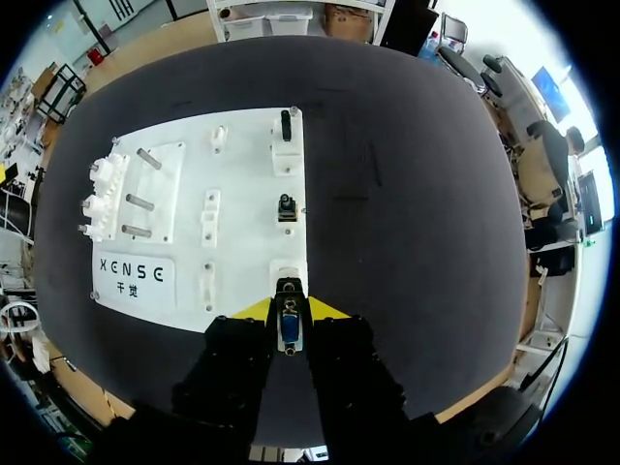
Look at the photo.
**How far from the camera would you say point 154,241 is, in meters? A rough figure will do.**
~0.18 meters

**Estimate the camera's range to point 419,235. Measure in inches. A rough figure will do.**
~8 inches

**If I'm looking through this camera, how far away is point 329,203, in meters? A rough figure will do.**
~0.21 meters

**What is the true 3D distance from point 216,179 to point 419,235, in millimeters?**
~233 millimeters

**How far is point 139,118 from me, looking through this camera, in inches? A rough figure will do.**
~9 inches

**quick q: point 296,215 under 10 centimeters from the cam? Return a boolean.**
false

